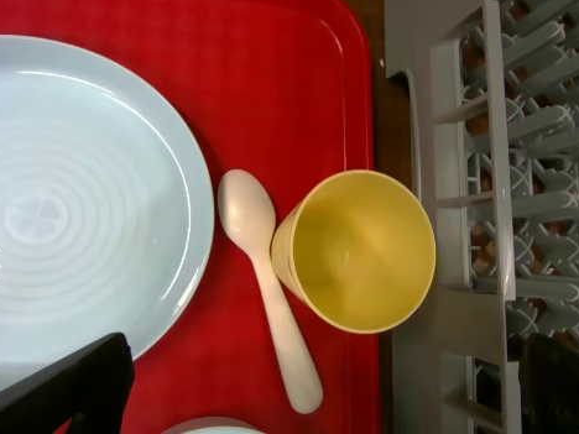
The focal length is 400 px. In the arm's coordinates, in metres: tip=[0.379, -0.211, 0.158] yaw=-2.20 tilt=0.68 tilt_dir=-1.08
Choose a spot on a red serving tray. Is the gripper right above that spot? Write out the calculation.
Red serving tray: at (253, 56)
Spot straight below the gripper: (239, 302)
Gap right in the picture ≈ 0.002 m
Gap up in the picture ≈ 0.161 m
Picture right, in the arm's axes = (cos(yaw), sin(yaw)) = (cos(-2.20), sin(-2.20)) = (-0.589, -0.808)
Picture up, in the arm's axes = (-sin(yaw), cos(yaw)) = (0.808, -0.589)
Move = gap right · picture right + gap up · picture up = 0.002 · (-0.589, -0.808) + 0.161 · (0.808, -0.589) = (0.129, -0.096) m
Target = tip + move = (0.379, -0.211) + (0.129, -0.096) = (0.508, -0.307) m
Length of the move = √(0.129² + (-0.096)²) = 0.161 m
Lined up (within 0.02 m)? 0.161 ≥ 0.02, so no
